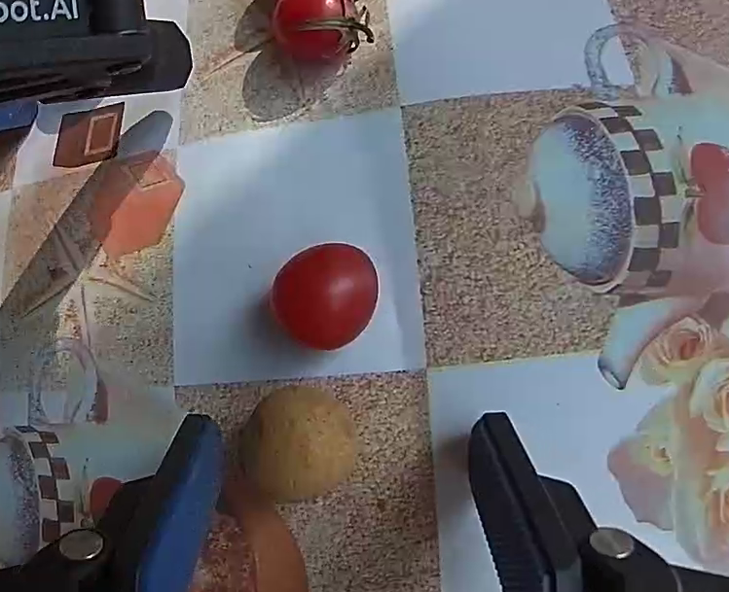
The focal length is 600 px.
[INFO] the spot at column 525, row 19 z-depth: 14.6 centimeters
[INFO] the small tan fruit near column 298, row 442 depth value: 11.6 centimeters
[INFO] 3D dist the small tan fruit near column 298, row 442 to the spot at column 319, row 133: 7.9 centimeters
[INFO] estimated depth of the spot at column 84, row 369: 15.0 centimeters
